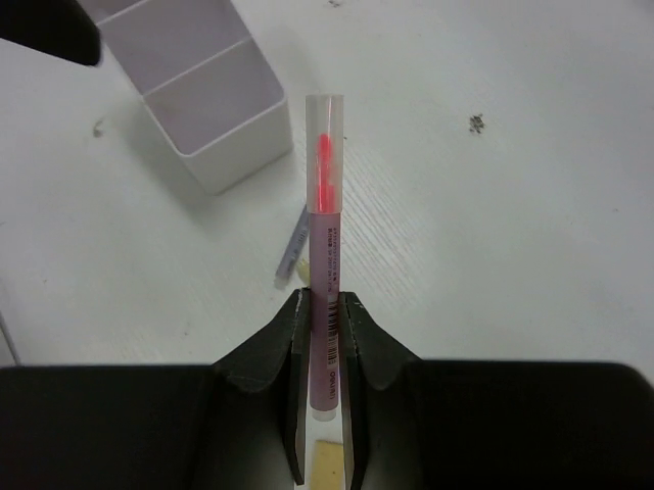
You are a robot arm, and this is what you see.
Checking: how far is the point at (215, 215) from my camera right now? A rough figure will do.
Answer: 0.35 meters
Which of the point at (360, 227) or the point at (318, 427) is the shorter distance from the camera?
Answer: The point at (318, 427)
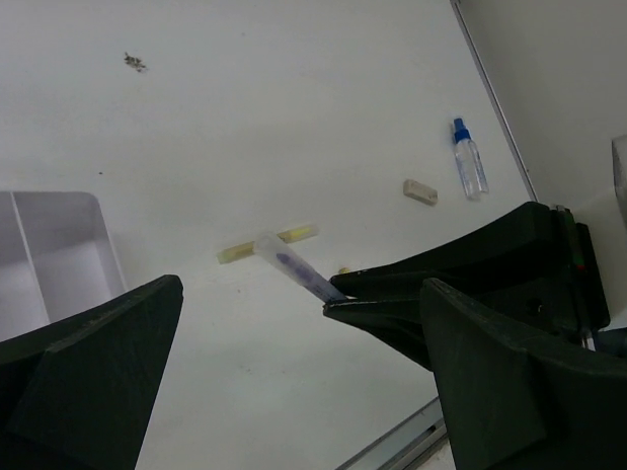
Checking: how far is the point at (194, 408) from my camera right now? A rough figure will do.
Answer: 0.33 meters
Which of the point at (556, 176) or the point at (25, 102) is the shorter distance from the camera?
Answer: The point at (25, 102)
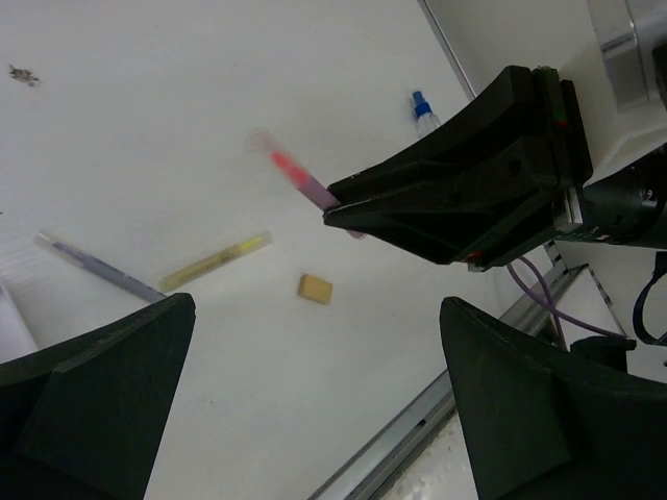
Checking: how far is the point at (318, 400) from my camera right now? A rough figure will do.
Answer: 0.39 meters
Which of the point at (211, 276) or the point at (367, 225) is the shorter distance from the camera?
Answer: The point at (367, 225)
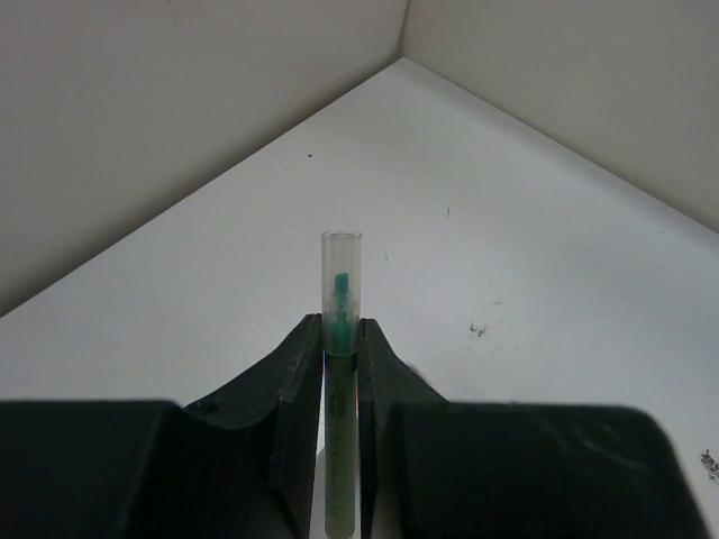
Checking: how far is the point at (260, 133) from my camera right now? A rough figure will do.
Answer: 0.47 meters
Which of the point at (393, 175) or the point at (242, 263) is the shorter distance from the camera?
Answer: The point at (242, 263)
